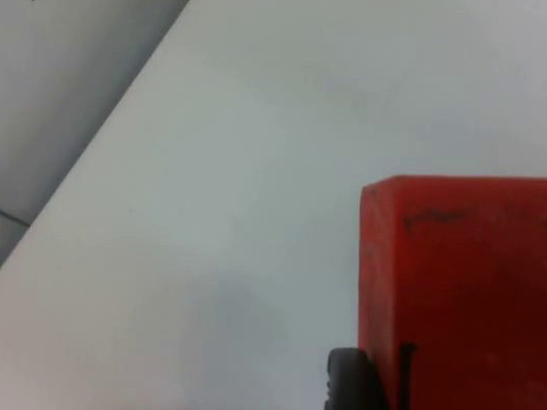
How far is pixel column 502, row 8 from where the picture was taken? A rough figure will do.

391 mm

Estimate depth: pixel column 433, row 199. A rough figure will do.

93 mm

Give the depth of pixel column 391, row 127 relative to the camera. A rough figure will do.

378 mm

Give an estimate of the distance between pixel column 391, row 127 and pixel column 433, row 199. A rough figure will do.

293 mm

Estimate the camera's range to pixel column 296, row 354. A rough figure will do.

349 mm

